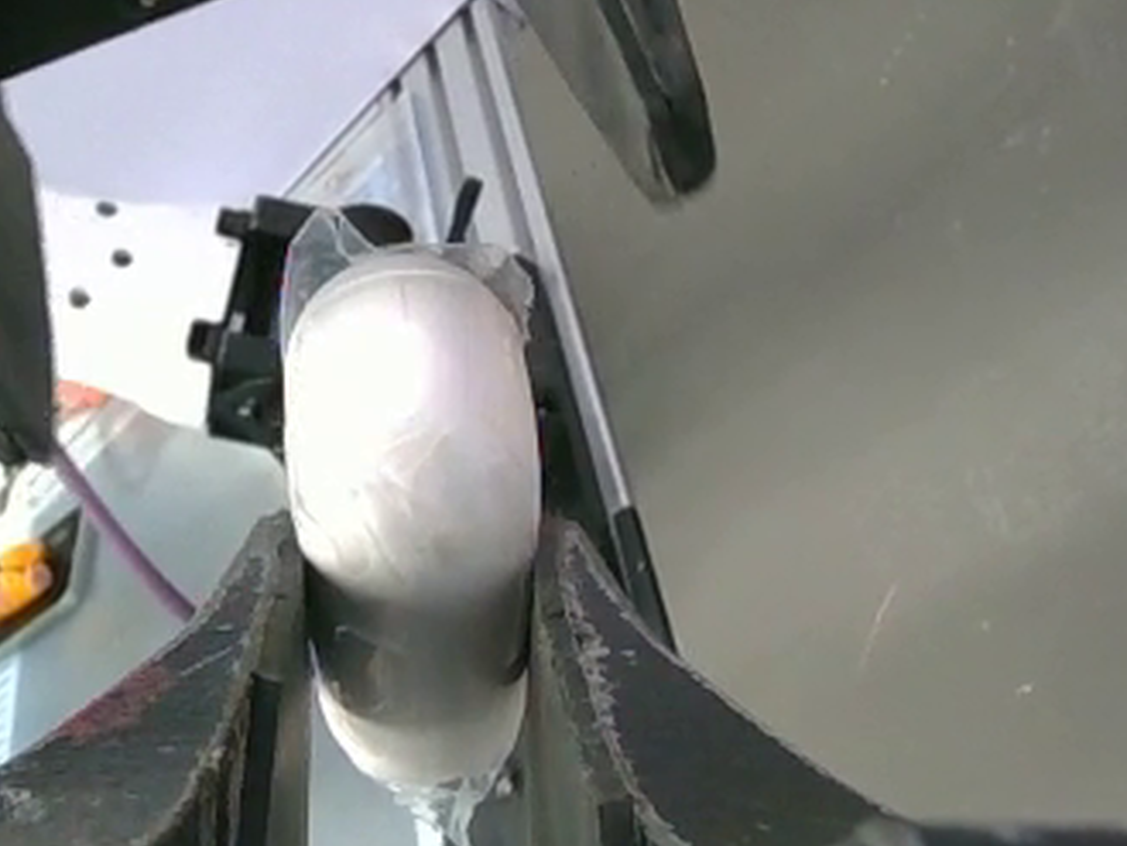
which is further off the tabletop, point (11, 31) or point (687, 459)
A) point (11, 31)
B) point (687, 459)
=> A)
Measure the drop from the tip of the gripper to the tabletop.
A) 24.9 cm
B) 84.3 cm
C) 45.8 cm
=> A)
